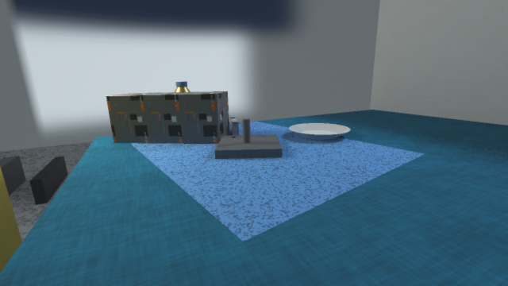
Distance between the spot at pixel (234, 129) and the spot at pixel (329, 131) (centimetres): 23.9 centimeters
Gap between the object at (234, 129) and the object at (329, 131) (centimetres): 12.5 centimeters
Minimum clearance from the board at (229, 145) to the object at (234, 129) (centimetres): 6.5 centimeters
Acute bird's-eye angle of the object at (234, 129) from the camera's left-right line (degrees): 81 degrees
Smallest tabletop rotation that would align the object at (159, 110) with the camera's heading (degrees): 83 degrees
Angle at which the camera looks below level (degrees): 14 degrees
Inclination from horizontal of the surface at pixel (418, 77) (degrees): 90 degrees
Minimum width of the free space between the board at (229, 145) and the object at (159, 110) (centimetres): 0.5 centimeters
